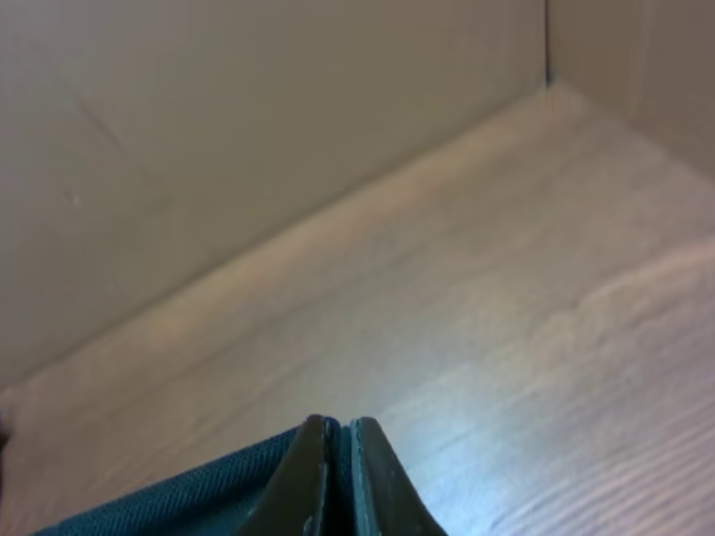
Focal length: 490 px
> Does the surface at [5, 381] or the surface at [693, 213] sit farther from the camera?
surface at [5, 381]
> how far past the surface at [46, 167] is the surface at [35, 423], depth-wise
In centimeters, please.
15.6
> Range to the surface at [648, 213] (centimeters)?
66.1
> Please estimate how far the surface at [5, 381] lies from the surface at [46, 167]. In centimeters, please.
45.6
